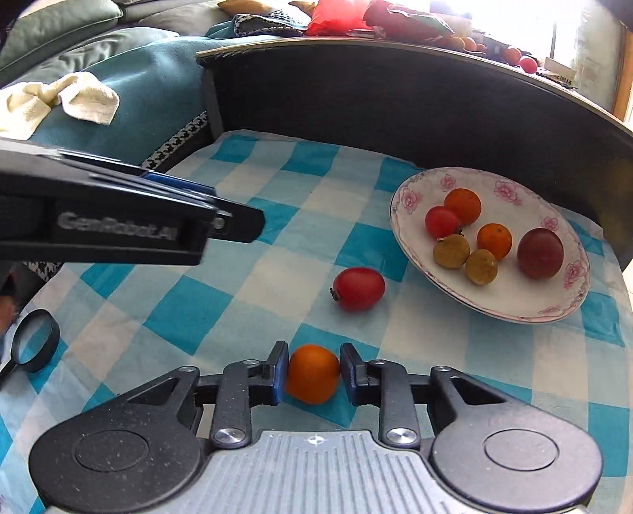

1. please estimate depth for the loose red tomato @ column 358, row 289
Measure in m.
Approximately 0.184 m.
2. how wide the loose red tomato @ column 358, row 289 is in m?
Approximately 0.036 m.
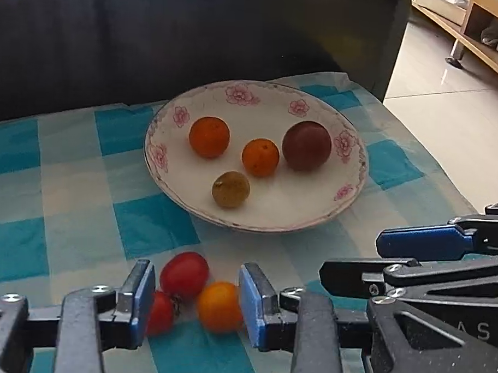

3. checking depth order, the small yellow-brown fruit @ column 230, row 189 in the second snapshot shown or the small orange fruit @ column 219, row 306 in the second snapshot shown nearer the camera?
The small orange fruit.
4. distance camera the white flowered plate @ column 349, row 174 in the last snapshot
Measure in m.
Approximately 0.311 m.
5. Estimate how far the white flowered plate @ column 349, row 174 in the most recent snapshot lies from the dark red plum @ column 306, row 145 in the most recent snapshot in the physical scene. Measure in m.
Approximately 0.042 m.
